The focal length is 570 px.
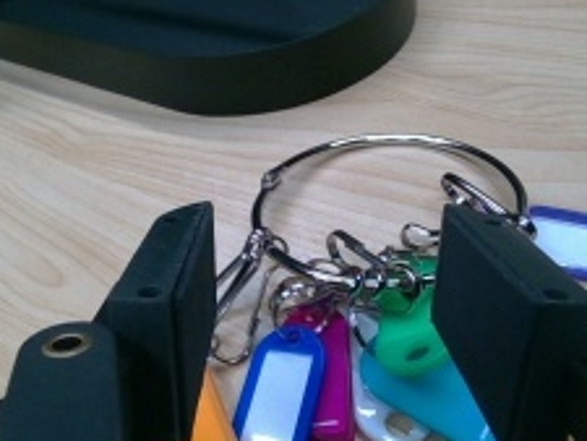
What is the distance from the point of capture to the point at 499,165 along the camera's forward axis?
0.192 m

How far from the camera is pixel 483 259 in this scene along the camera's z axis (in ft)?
0.278

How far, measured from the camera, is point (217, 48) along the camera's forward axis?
0.945 ft

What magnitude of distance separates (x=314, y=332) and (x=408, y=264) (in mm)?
33

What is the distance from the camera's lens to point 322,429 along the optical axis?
0.460ft

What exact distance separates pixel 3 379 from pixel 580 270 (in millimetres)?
176

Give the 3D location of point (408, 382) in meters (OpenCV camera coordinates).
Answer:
(0.029, 0.040, 0.142)

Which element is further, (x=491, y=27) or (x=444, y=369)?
(x=491, y=27)

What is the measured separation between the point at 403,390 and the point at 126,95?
7.73 inches

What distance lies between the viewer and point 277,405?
5.67 inches

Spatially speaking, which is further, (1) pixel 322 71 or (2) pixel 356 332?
(1) pixel 322 71

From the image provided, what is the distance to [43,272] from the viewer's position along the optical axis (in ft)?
0.660

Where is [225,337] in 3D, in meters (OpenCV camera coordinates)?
(-0.020, 0.035, 0.169)

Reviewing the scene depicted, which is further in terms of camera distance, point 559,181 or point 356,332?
point 559,181

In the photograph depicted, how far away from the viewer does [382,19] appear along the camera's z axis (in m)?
0.239

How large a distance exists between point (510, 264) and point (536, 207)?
105 millimetres

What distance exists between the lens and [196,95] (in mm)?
242
